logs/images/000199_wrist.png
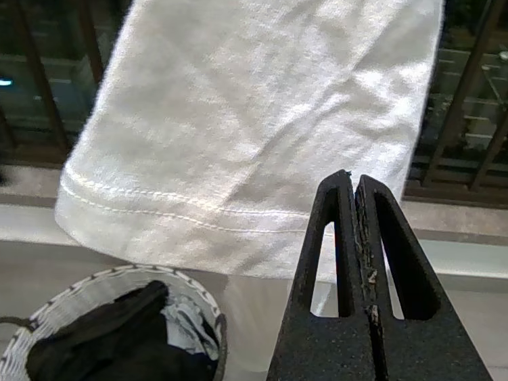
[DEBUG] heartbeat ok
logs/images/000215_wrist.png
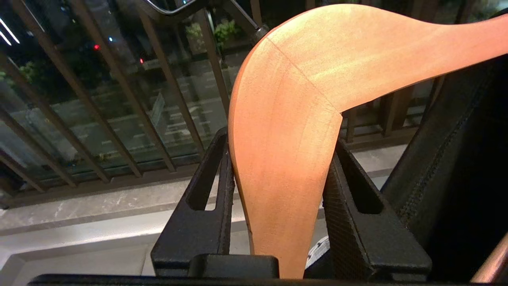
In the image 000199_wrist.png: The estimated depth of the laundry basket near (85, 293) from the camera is 34.0 inches.
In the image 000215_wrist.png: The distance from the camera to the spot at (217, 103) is 30.1 inches.
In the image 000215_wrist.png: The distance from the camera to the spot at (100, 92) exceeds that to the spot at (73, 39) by 3.7 inches.
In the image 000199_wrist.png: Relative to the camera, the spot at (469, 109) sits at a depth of 37.2 inches.
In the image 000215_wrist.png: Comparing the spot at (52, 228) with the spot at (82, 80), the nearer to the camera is the spot at (82, 80).
